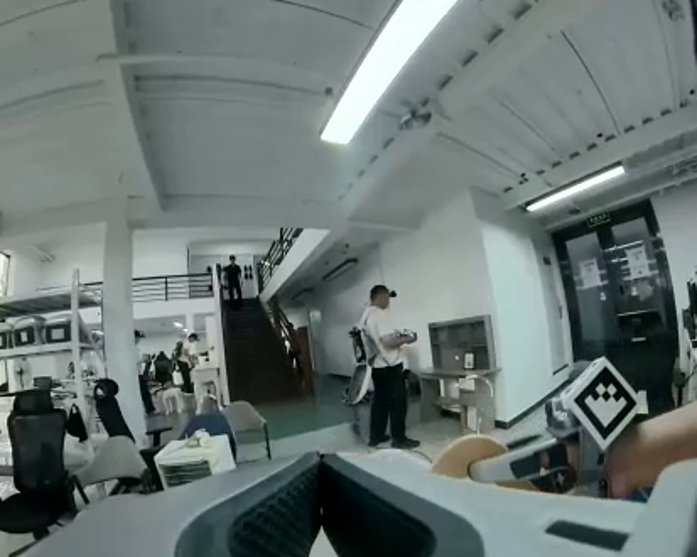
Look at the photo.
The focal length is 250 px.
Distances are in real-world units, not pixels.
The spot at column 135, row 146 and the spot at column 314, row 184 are 167 cm apart.
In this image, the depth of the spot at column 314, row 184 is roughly 263 cm.
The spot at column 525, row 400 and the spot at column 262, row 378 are 415 cm apart.
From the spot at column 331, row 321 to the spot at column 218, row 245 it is 301 cm.
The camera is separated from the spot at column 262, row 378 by 424 cm.
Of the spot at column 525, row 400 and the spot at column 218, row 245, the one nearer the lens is the spot at column 525, row 400.
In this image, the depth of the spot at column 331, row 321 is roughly 552 cm.
